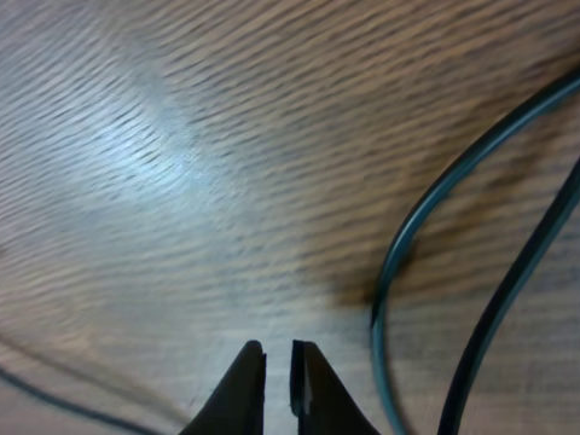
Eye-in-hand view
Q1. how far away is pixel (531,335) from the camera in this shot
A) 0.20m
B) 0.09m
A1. B

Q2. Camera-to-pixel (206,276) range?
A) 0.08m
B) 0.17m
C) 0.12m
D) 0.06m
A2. C

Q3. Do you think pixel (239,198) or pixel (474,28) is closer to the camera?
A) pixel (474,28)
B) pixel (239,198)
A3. A

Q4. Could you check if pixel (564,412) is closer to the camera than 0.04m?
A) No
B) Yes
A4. A

